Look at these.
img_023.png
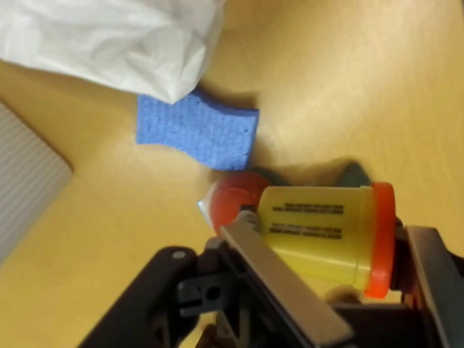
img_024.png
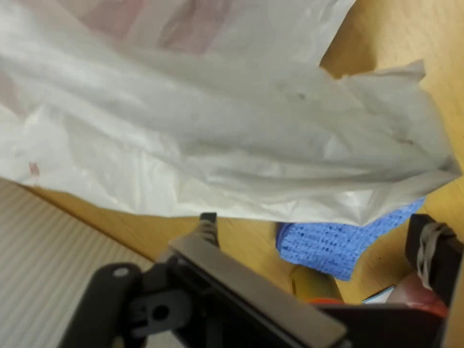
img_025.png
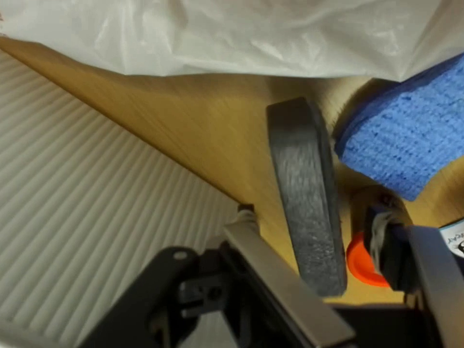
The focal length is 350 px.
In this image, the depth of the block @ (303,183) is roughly 167 mm.
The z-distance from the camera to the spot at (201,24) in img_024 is 213 mm.
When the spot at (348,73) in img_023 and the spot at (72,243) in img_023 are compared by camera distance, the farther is the spot at (72,243) in img_023.
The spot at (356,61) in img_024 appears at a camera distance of 218 mm.
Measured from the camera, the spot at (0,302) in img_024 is 212 mm away.
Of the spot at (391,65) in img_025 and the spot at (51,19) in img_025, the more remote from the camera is the spot at (51,19) in img_025.
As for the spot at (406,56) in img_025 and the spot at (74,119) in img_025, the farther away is the spot at (74,119) in img_025.
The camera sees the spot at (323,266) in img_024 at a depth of 259 mm.
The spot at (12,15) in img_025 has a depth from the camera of 189 mm.
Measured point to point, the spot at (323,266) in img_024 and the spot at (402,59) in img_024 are 151 mm apart.
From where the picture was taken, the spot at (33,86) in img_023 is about 348 mm away.
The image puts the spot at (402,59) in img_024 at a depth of 215 mm.
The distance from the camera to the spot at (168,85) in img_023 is 264 mm.
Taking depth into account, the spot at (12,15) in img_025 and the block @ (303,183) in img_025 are 172 mm apart.
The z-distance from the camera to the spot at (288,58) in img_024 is 219 mm.
